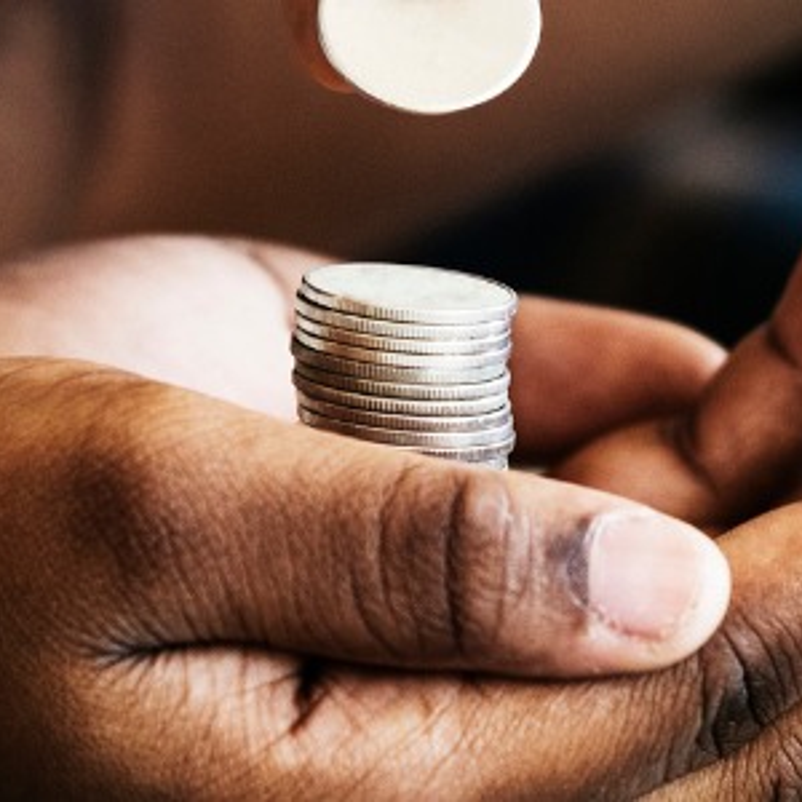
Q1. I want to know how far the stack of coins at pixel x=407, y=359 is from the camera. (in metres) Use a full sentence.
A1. Seen from the camera, the stack of coins at pixel x=407, y=359 lies at a depth of 0.374 metres.

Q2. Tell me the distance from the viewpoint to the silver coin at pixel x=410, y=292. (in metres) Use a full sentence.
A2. By my estimate, the silver coin at pixel x=410, y=292 is 0.382 metres from the camera.

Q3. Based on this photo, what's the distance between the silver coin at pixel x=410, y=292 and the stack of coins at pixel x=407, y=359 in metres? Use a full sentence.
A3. Measured point to point, the silver coin at pixel x=410, y=292 and the stack of coins at pixel x=407, y=359 are 0.011 metres apart.

